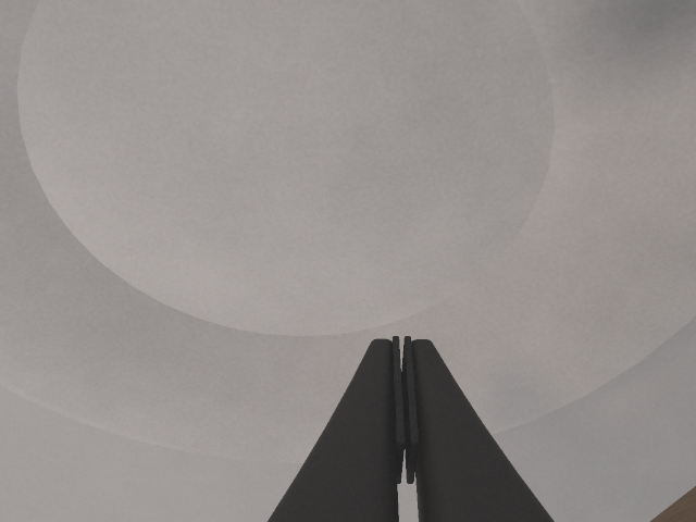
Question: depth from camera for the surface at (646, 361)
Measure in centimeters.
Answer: 17 centimeters from the camera.

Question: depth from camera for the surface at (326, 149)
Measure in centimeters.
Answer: 12 centimeters from the camera.

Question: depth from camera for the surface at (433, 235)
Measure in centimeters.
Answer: 14 centimeters from the camera.

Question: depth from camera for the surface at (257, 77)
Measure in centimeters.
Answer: 11 centimeters from the camera.

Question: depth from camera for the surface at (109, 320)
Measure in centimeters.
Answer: 15 centimeters from the camera.

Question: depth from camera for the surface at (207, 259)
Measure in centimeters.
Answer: 14 centimeters from the camera.

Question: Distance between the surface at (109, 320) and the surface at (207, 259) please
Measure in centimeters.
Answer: Just about 3 centimeters.

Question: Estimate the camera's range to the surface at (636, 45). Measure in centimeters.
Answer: Somewhere near 10 centimeters.

